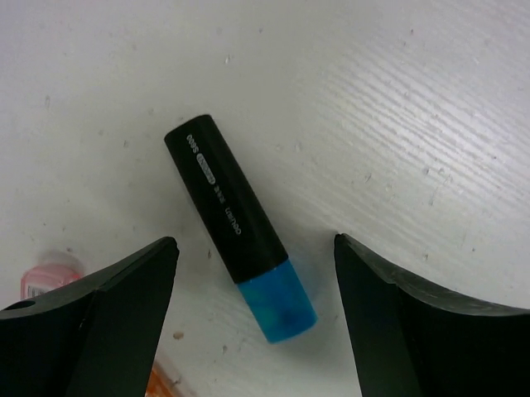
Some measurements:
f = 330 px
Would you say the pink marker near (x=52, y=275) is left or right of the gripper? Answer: left
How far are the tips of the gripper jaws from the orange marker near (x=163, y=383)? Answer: roughly 9.0 centimetres
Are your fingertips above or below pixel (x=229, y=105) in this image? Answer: below
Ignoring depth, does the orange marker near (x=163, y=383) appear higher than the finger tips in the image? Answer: no
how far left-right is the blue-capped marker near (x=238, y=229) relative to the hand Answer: left by 0.6 centimetres
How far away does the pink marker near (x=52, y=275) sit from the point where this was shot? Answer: roughly 15.6 centimetres
